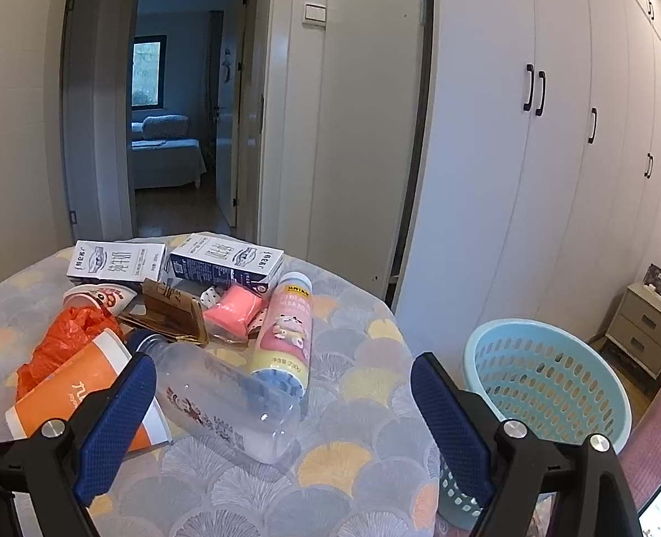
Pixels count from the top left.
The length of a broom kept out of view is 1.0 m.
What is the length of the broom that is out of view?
1.0 m
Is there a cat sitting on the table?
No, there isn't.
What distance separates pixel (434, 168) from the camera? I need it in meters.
0.649m
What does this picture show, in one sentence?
Two black gripper arms with blue pads reach toward a table covered in a scallop-patterned cloth and cluttered with cartons, bottles, a paper cup and a plastic bag, with a laundry-style basket, white cupboards and a bedroom doorway beyond.
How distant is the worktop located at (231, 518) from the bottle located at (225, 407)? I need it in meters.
0.084m
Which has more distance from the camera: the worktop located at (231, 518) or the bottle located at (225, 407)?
the bottle
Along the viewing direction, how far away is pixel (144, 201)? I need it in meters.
3.091m
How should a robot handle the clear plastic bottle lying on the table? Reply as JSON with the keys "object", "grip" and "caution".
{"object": "clear plastic bottle", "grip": "close gently around the middle of the body", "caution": "avoid squeezing hard, as it may crush or roll away"}
